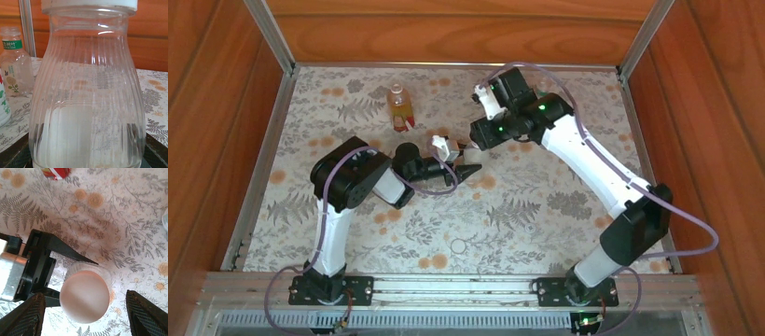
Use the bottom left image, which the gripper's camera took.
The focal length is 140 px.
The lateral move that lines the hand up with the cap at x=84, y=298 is 0.001 m to the left.
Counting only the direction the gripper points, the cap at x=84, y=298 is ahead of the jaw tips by 0.008 m.
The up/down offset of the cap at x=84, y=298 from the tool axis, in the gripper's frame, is 0.008 m down.
